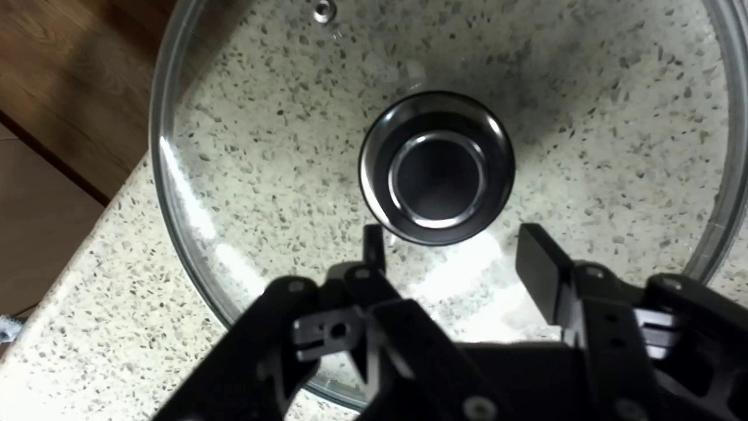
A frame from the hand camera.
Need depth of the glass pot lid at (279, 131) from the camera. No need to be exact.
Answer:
Close to 21 centimeters.
